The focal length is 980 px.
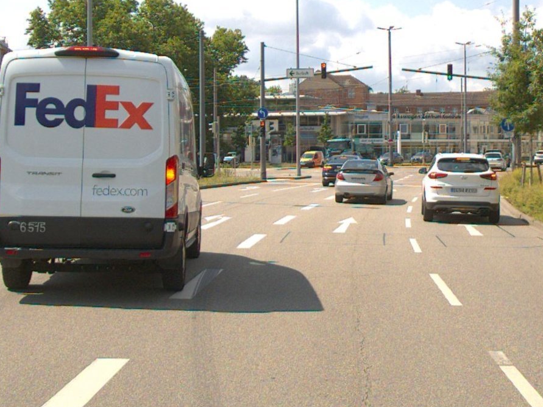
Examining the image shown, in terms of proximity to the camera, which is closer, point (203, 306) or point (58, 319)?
point (58, 319)

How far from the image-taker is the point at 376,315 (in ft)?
31.7

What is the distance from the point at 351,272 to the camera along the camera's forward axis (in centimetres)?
1328

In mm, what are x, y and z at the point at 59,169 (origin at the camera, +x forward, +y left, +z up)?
(9884, 2106, 330)

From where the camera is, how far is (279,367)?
7.36m

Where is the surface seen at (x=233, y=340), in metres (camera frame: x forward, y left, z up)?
(8.37, 0.32, -1.09)

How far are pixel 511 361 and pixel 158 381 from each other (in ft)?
8.86

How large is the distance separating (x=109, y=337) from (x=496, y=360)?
3.27 meters

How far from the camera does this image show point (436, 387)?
6809 mm

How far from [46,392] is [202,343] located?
187 centimetres

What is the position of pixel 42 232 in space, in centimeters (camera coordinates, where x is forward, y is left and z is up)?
(988, 227, -27)

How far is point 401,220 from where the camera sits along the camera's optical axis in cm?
2406

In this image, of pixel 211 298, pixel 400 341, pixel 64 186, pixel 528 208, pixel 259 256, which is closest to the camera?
pixel 400 341

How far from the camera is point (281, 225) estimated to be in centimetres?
2164

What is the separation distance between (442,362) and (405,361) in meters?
0.28

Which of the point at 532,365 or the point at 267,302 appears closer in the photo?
the point at 532,365

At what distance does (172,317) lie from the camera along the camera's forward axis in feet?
31.5

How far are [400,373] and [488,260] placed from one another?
26.8 ft

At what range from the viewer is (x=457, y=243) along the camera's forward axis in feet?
59.1

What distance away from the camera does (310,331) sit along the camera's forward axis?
8.86 m

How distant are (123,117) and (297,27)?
5217cm

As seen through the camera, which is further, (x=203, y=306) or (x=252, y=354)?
(x=203, y=306)

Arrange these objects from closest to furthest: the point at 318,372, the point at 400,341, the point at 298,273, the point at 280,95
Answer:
the point at 318,372
the point at 400,341
the point at 298,273
the point at 280,95
